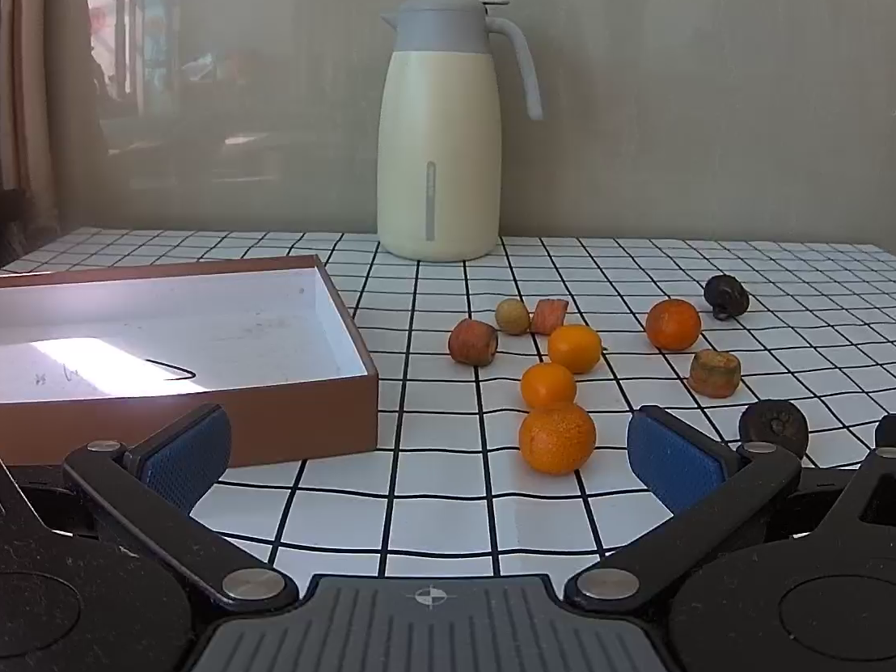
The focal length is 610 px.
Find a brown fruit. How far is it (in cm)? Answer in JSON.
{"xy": [474, 342], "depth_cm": 39.8}
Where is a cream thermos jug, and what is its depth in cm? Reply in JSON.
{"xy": [438, 123], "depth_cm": 58.4}
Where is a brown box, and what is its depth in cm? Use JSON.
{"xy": [34, 368], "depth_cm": 35.6}
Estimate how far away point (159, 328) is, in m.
0.437
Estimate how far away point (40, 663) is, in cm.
4.0
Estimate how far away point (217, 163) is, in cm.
73.8
